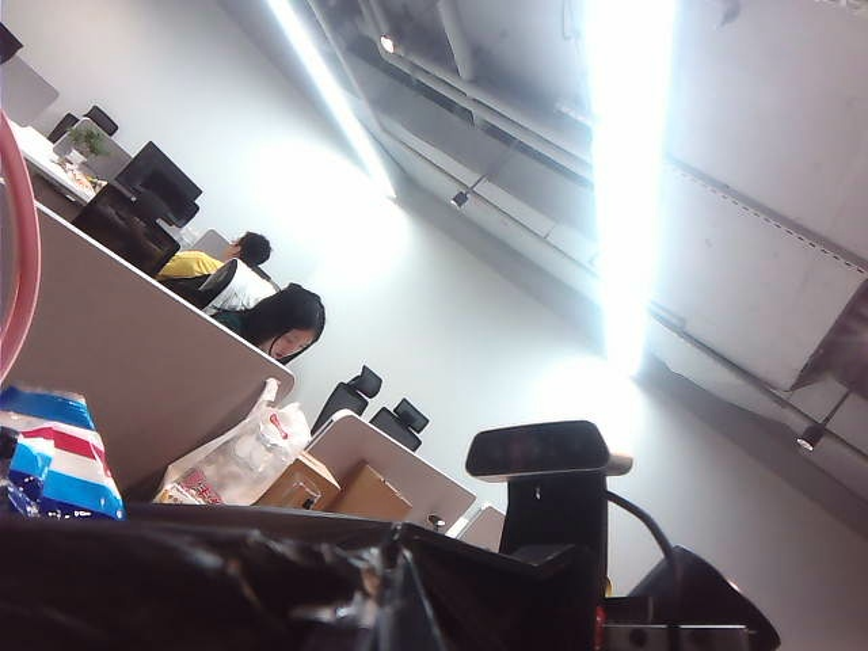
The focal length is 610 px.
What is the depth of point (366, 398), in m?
3.87
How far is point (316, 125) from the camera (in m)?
5.94
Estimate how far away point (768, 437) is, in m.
4.72
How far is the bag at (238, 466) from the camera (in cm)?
105.1
